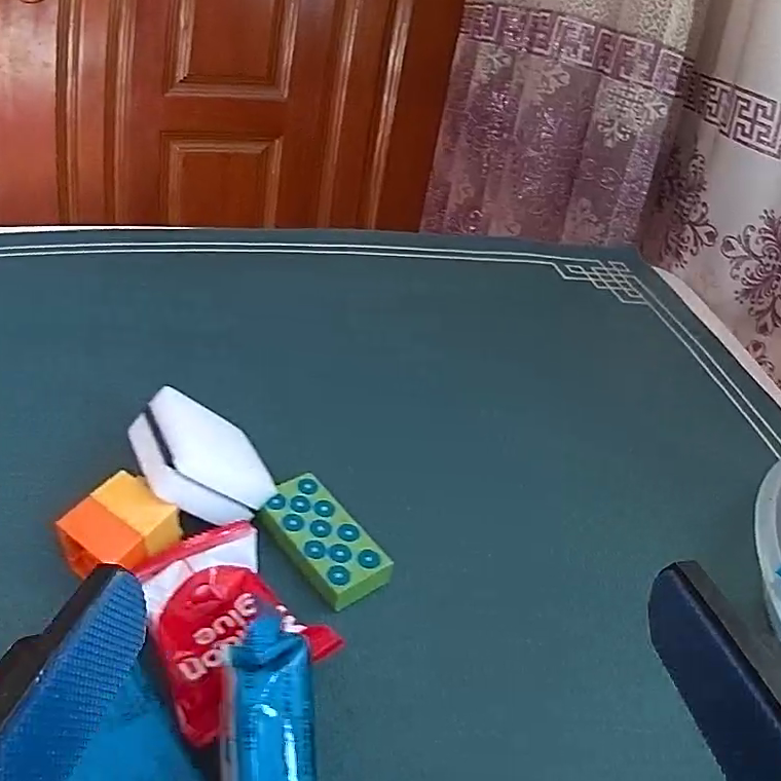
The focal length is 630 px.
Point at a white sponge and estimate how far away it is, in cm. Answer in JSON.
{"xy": [197, 453], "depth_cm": 23.4}
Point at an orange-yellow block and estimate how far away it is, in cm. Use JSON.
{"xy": [117, 523], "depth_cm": 21.8}
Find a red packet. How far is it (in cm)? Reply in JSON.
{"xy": [213, 631], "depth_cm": 20.2}
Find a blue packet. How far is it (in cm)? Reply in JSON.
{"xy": [274, 775], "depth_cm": 14.1}
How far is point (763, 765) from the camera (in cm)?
6.4
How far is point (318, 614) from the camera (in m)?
0.241
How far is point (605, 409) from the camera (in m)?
0.383
